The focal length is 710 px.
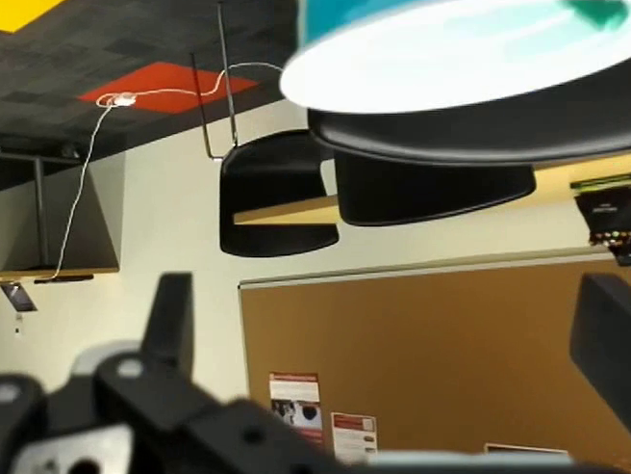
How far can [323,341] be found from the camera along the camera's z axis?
2954 mm

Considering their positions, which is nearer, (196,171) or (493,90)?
(493,90)

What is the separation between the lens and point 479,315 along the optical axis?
257.8 cm

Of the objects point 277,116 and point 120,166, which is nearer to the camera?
point 277,116

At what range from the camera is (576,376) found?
94.53 inches

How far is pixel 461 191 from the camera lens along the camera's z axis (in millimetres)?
1381

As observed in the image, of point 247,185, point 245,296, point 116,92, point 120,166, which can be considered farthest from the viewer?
point 120,166

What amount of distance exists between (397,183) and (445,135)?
2.616 ft

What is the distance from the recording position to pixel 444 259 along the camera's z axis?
2.657 metres

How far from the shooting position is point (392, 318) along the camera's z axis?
2.768m

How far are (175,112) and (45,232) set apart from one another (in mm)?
1259

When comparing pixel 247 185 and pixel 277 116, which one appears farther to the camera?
pixel 277 116

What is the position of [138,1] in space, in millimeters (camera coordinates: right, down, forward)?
(-526, -699, 2037)

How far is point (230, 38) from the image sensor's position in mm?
2458

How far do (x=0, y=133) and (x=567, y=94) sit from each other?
3.123 metres

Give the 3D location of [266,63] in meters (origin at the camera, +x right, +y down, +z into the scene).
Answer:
(-0.195, -0.689, 2.775)

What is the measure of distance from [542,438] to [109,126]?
2332 mm

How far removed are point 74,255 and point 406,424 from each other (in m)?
2.127

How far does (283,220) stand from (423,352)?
96.2cm

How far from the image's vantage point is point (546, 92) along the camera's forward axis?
0.671 metres

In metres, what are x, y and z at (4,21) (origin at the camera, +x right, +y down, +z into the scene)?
(-0.945, -0.654, 2.053)

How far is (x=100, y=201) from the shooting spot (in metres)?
3.783

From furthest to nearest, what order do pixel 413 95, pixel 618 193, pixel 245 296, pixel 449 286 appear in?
pixel 245 296, pixel 449 286, pixel 618 193, pixel 413 95
